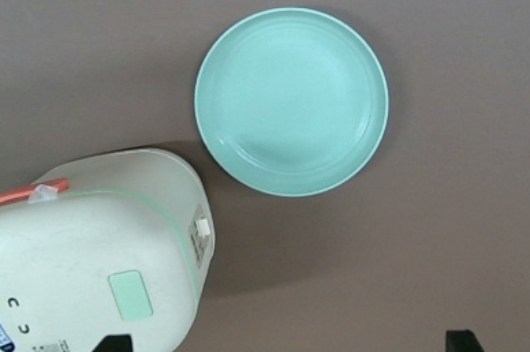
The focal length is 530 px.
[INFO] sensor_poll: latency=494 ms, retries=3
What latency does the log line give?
The log line gives a latency of 494 ms.

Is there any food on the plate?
No, it's empty.

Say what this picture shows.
A pale-green plate and a white appliance that looks like a rice cooker on a plain grey-brown surface.

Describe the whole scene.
An empty pale-green plate sits on a plain grey-brown surface near the top of the view. A white rounded appliance that looks like a rice cooker is at the lower left, with a pale-green panel and something orange-red at its edge. Two dark gripper tips show along the bottom edge.

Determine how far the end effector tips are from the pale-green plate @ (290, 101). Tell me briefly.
The pale-green plate @ (290, 101) lies roughly 42.1 centimeters from the fingertips.

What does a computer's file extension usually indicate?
The type of file.

